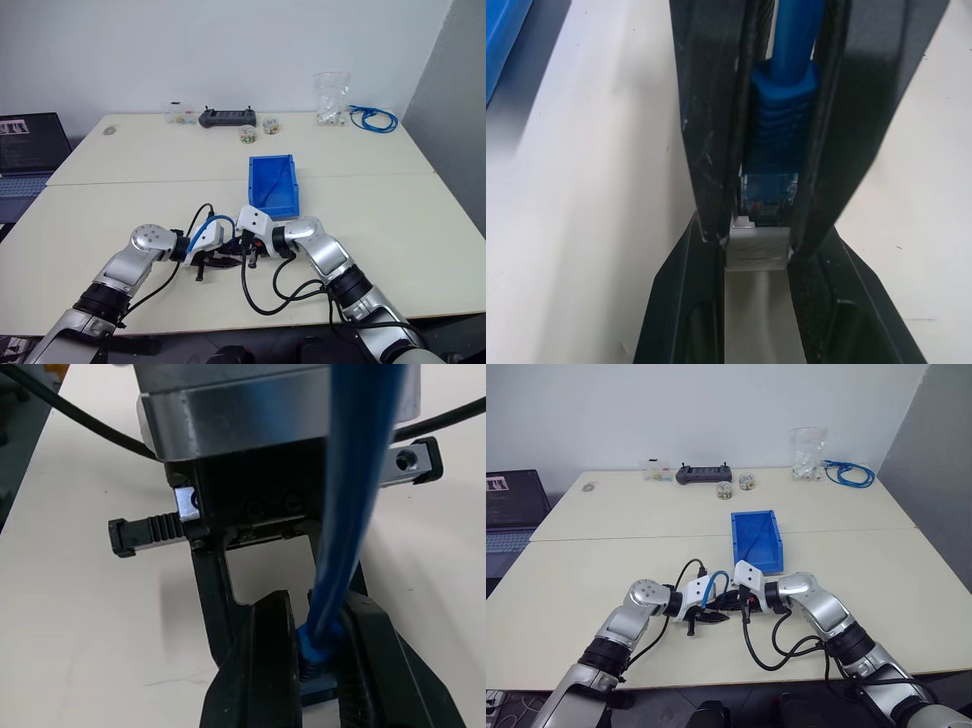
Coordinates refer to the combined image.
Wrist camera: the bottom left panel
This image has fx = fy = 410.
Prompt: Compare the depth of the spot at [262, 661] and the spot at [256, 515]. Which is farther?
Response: the spot at [256, 515]

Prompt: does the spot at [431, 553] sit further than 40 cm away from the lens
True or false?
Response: false

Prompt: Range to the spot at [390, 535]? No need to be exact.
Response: approx. 19 cm

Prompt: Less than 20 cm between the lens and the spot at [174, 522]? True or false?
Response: true

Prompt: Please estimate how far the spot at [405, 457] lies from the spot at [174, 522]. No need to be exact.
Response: approx. 7 cm

